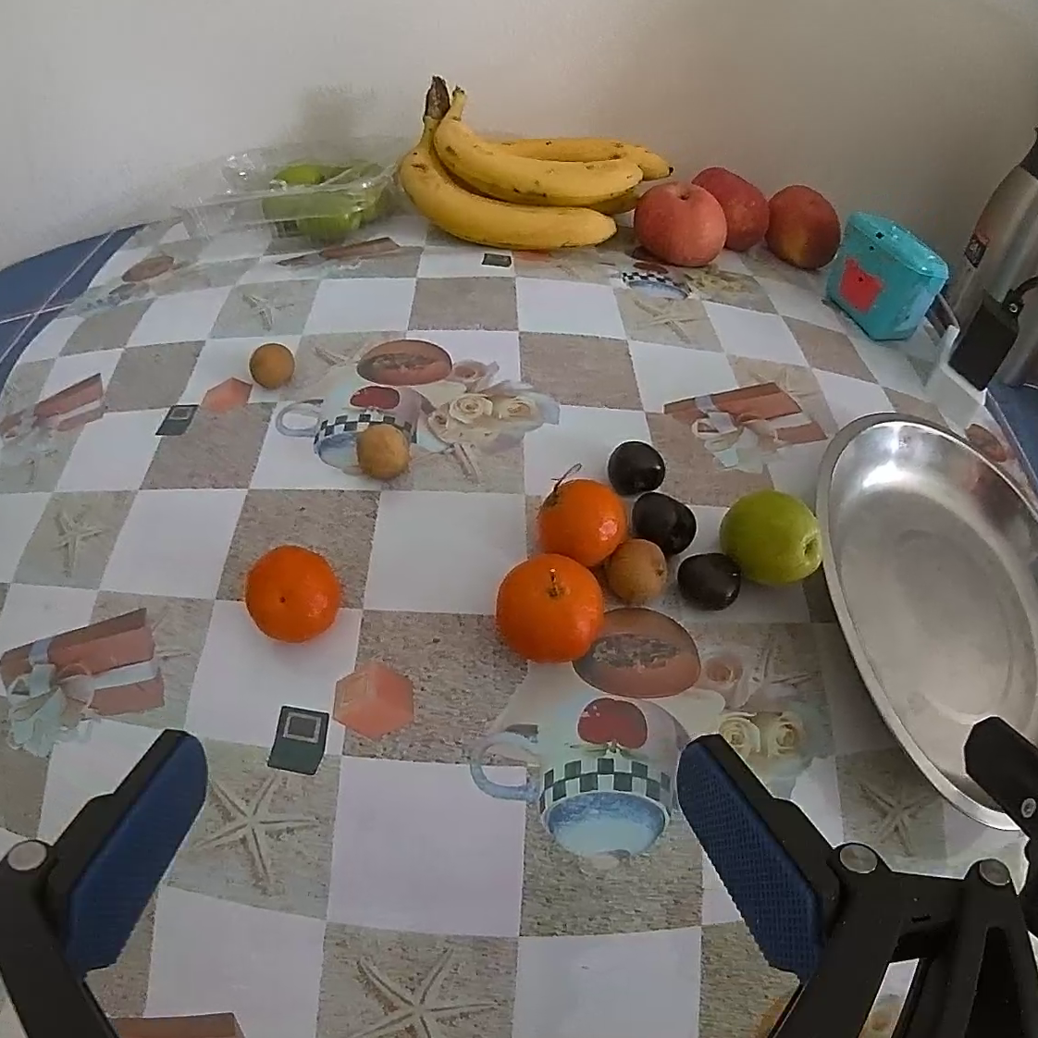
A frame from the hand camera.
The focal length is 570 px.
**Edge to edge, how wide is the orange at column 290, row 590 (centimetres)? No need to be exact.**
3 cm or so.

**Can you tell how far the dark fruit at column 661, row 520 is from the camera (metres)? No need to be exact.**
It's 0.22 m away.

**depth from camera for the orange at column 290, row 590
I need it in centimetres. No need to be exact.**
20 cm or so.

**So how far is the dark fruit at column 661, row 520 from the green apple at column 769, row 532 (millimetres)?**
Close to 46 mm.

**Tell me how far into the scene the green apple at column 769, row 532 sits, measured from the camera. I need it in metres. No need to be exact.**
Maybe 0.19 m.

